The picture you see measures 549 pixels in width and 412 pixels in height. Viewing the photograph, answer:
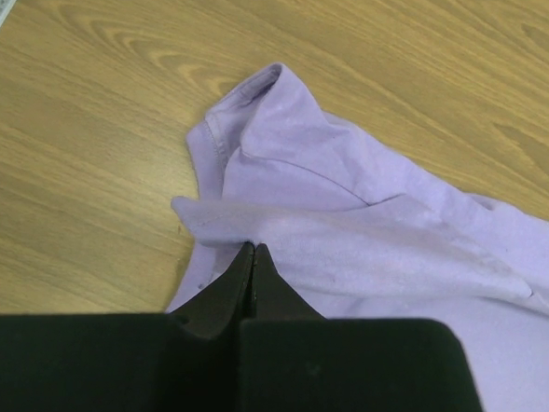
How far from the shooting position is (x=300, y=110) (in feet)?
0.83

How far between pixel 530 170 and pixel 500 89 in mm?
74

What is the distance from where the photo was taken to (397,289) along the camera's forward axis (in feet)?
0.87

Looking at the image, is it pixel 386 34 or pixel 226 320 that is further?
pixel 386 34

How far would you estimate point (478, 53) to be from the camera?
308mm

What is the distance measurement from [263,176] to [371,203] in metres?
0.08

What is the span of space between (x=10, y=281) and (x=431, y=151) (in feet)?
1.03

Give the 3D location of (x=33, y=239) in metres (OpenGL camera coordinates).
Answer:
(-0.157, -0.021, -0.232)

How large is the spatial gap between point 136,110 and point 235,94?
69 millimetres

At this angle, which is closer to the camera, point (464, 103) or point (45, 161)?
point (45, 161)

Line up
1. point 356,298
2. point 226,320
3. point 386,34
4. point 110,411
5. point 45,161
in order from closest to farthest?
point 110,411 < point 226,320 < point 45,161 < point 356,298 < point 386,34

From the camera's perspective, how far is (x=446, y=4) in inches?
11.96

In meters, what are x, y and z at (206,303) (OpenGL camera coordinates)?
(-0.016, -0.023, -0.085)

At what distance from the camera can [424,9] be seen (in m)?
0.30

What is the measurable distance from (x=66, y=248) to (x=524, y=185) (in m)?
0.36

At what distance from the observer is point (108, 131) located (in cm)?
24.5

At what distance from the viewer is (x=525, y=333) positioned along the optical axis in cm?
30.1

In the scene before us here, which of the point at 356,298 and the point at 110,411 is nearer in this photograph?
the point at 110,411

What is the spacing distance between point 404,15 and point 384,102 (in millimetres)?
76

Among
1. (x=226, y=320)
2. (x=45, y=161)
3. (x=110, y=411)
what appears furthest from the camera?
(x=45, y=161)

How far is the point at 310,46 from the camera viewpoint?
0.910ft

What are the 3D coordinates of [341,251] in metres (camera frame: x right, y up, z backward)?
(0.044, -0.030, -0.240)

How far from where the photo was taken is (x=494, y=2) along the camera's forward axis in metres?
0.31
